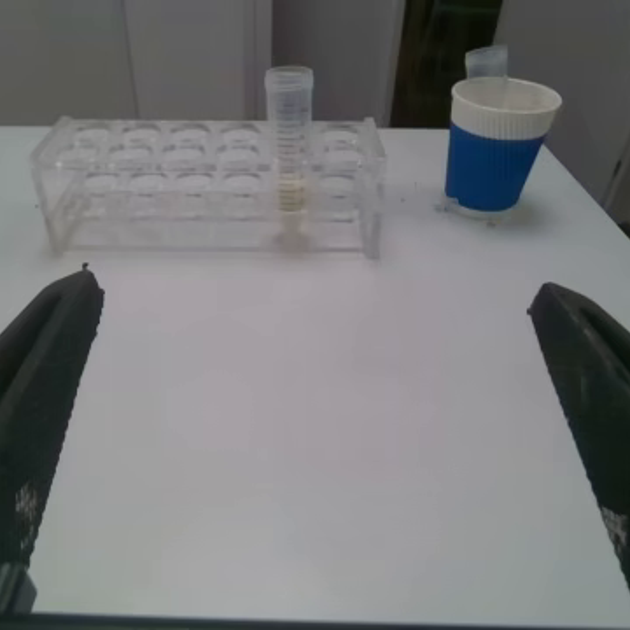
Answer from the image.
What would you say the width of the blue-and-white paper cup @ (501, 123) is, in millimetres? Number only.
62
